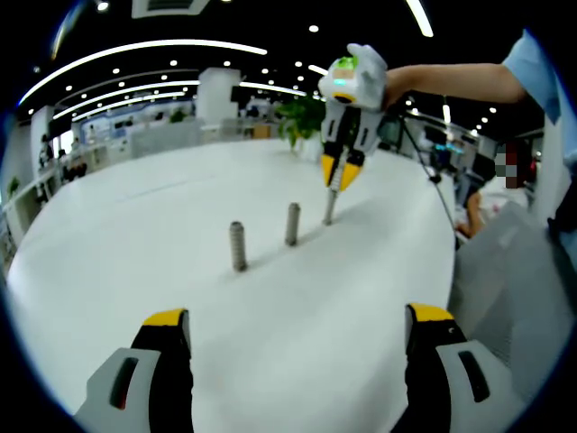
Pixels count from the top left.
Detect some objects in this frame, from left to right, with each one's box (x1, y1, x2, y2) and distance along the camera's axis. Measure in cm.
green potted plant: [169, 108, 186, 124]; 219.3 cm
white pillar: [196, 68, 241, 124]; 392.8 cm
green potted plant: [277, 96, 325, 161]; 63.1 cm

